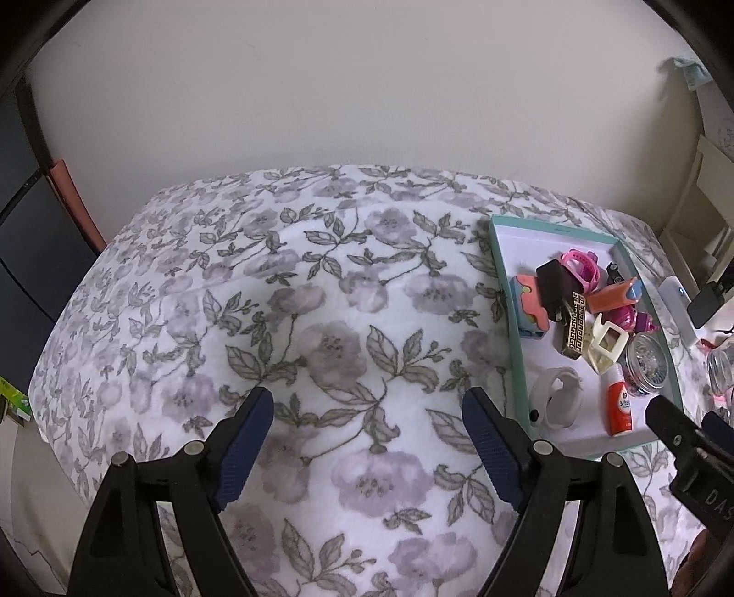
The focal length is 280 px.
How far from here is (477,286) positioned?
0.291m

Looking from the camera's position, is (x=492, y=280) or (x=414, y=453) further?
(x=492, y=280)

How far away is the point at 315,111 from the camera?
0.422 metres

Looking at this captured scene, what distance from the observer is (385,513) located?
177 millimetres

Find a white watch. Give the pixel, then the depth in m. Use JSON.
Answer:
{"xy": [554, 397], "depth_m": 0.198}

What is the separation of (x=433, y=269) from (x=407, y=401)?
0.503 feet

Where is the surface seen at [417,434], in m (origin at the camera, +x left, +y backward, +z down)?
(-0.042, -0.212, 0.097)

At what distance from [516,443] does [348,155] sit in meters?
0.545

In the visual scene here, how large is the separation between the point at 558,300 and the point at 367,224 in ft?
0.832

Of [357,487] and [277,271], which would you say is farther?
[277,271]

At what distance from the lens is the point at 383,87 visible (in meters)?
0.363

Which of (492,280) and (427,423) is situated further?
(492,280)

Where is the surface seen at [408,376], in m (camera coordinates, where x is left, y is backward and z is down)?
(-0.038, -0.243, 0.054)

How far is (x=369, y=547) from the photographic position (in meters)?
0.161

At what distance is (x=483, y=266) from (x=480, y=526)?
10.56 inches

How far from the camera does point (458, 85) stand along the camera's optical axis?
0.327 m

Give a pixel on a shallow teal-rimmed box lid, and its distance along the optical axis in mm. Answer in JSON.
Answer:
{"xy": [501, 257], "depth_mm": 270}

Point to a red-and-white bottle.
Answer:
[618,407]

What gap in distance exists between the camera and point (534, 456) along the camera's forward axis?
6.5 cm

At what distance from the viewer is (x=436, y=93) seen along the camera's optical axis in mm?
350
